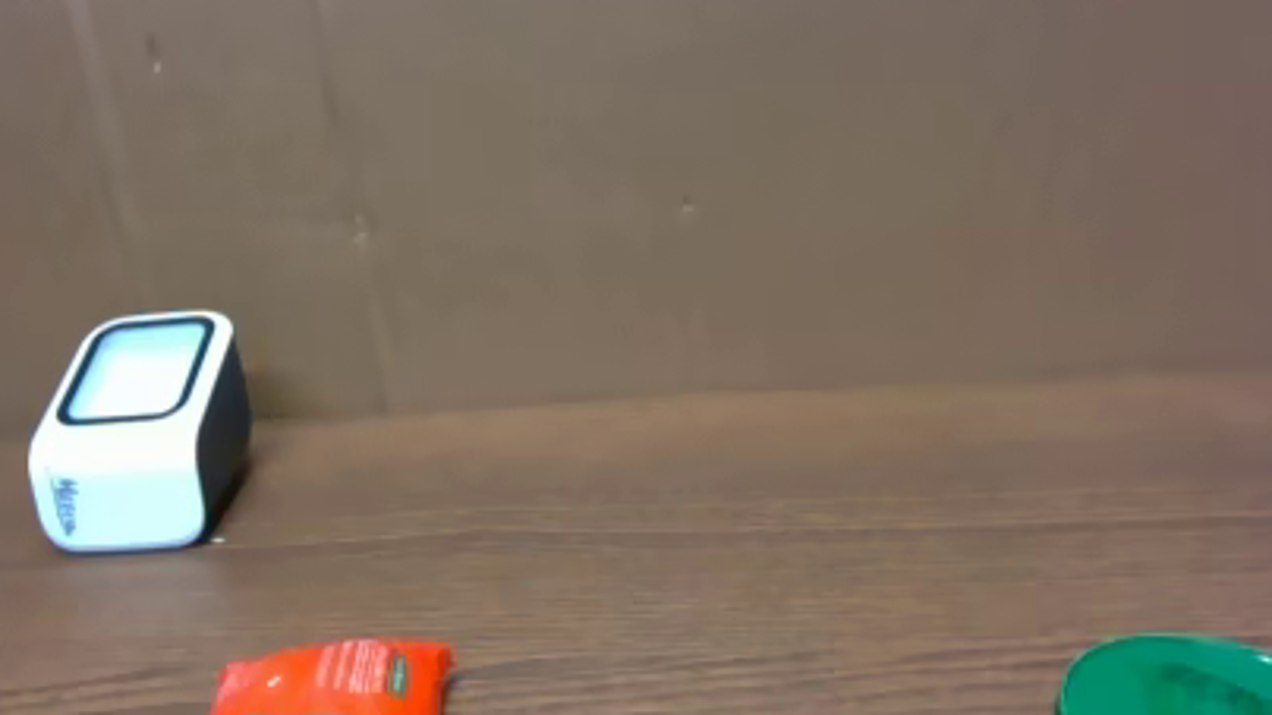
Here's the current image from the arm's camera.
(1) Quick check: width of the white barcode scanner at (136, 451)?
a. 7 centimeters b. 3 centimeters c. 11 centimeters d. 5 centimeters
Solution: c
